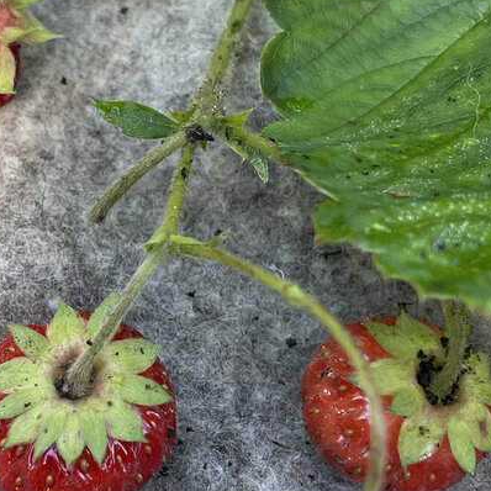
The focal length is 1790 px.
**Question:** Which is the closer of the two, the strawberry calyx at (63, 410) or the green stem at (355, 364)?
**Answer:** the green stem

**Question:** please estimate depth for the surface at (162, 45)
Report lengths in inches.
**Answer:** 11.0 inches

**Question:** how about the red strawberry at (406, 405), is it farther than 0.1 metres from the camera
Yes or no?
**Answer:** yes

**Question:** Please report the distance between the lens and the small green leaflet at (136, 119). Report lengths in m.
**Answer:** 0.231 metres

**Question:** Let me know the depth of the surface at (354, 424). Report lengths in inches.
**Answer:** 9.5 inches

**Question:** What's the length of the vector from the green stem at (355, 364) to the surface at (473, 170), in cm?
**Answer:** 4.8 centimetres

